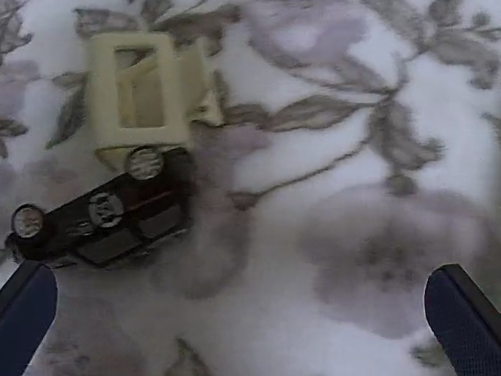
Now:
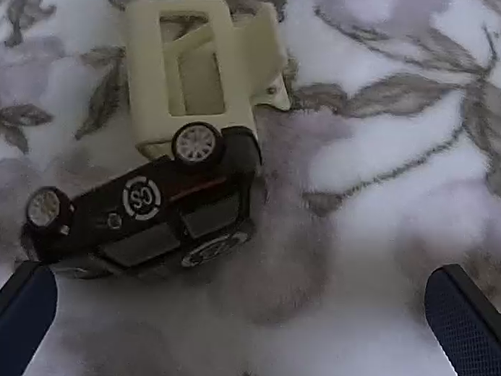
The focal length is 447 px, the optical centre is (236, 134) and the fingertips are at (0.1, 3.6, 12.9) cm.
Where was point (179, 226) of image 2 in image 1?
[136, 230]
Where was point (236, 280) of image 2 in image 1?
[172, 263]
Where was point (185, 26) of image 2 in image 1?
[138, 55]
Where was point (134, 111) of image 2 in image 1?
[93, 125]
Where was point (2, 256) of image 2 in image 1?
out of view
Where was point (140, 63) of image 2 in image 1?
[99, 87]
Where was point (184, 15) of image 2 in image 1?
[137, 48]
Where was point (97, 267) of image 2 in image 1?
[69, 261]
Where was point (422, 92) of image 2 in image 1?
[335, 110]
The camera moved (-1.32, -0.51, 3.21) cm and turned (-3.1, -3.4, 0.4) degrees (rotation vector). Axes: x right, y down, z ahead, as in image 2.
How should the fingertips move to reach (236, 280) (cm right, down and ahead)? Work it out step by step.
Match in image 1: (172, 263)
Lens distortion: small
With the camera's turn undone = (172, 263) rotated by (3.1, 3.4, -0.4) degrees = (200, 237)
Shift in y = 237 − 280 = -43 px
Pixels from centre = 237 − 134 = 103 px
Depth = (focal length × move down − pixels from centre × move ahead) / shift = (447 × (-0.51) − 103 × 3.21) / (-43) = (-227.97 − 330.63) / (-43) = -558.6 / (-43) = 13.0 cm
Right of the camera ≈ 0.0 cm
Down from the camera ≈ 4.4 cm
From the fingertips = (right, down, depth) − fingertips = (0.0, 4.4, 13.0) − (0.1, 3.6, 12.9) = (-0.1, 0.8, 0.1) cm
Would the fingertips close on that exact spot? yes
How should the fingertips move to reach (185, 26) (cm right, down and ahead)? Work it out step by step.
Match in image 1: (138, 55)
Lens distortion: too large to triangulate
Estimated depth ≈ 14.1 cm
Right of the camera = (x − centre x) × depth / focal length = (185 − 236) × 14.1 / 447 = -1.6 cm
Down from the camera = (y − centre y) × depth / focal length = (26 − 134) × 14.1 / 447 = -3.4 cm
From the fingertips = (right, down, depth) − fingertips = (-1.6, -3.4, 14.1) − (0.1, 3.6, 12.9) = (-1.7, -7.0, 1.2) cm
Would the fingertips close on that exact spot? no
